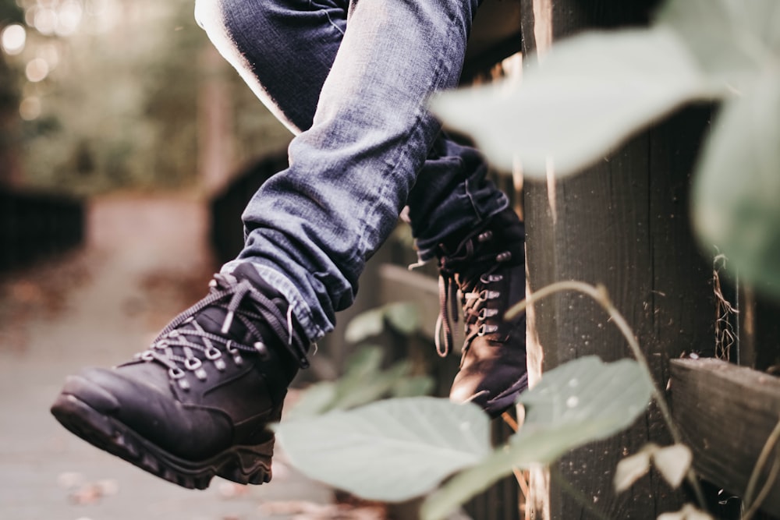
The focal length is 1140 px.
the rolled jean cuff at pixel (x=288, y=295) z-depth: 1.20 meters
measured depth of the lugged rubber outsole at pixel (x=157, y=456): 1.20 meters
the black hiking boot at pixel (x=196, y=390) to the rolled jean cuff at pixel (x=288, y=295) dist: 0.14 meters
